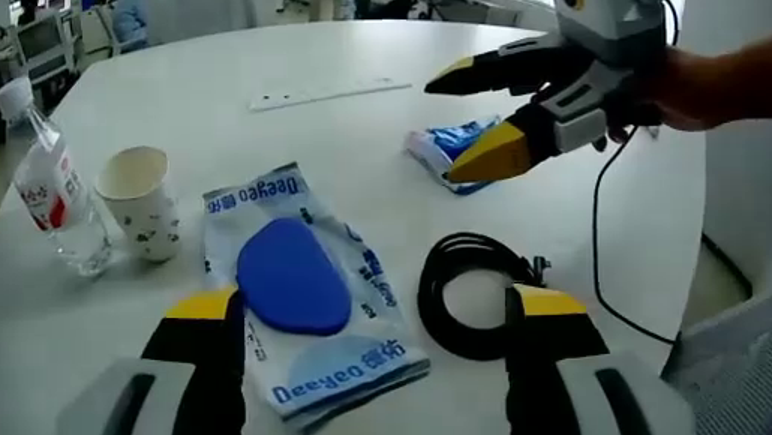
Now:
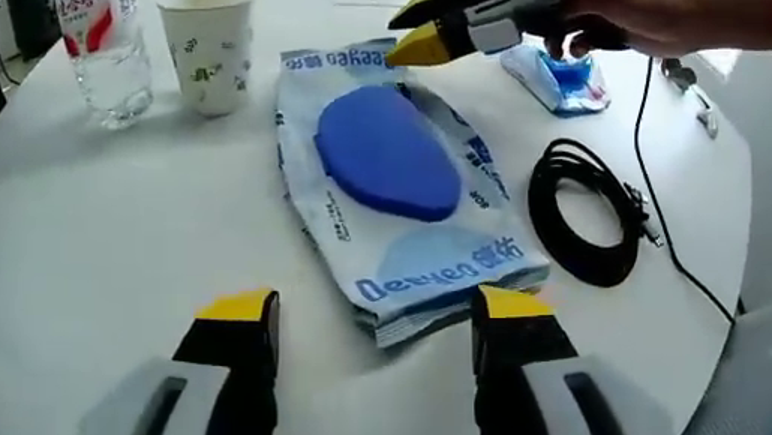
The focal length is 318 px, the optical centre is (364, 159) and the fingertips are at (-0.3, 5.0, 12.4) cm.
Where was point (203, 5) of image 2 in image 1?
[128, 194]
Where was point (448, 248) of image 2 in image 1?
[341, 354]
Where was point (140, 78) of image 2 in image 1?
[97, 237]
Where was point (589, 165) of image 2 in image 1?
[480, 250]
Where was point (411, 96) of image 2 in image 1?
[312, 221]
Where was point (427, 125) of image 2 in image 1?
[325, 248]
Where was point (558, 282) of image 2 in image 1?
[440, 367]
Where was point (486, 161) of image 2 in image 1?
[376, 273]
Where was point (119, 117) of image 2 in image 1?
[89, 266]
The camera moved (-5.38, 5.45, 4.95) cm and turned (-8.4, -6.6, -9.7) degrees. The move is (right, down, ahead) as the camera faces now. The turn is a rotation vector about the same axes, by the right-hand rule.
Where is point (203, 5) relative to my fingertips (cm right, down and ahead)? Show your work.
In image 1: (128, 194)
Lens distortion: too large to triangulate
Depth by eye ≈ 18.6 cm
Right of the camera ≈ -11.5 cm
Down from the camera ≈ -11.0 cm
Offset = (right, down, depth) - fingertips = (-11.5, -11.0, 18.6) - (-0.3, 5.0, 12.4) = (-11.2, -16.0, 6.2) cm
Is that point where the fingertips would close? no
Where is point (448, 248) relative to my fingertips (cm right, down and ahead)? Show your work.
In image 1: (341, 354)
Lens distortion: too large to triangulate
Depth by eye ≈ 14.7 cm
Right of the camera ≈ 4.1 cm
Down from the camera ≈ 4.3 cm
Offset = (right, down, depth) - fingertips = (4.1, 4.3, 14.7) - (-0.3, 5.0, 12.4) = (4.4, -0.7, 2.3) cm
Is that point where the fingertips would close? no
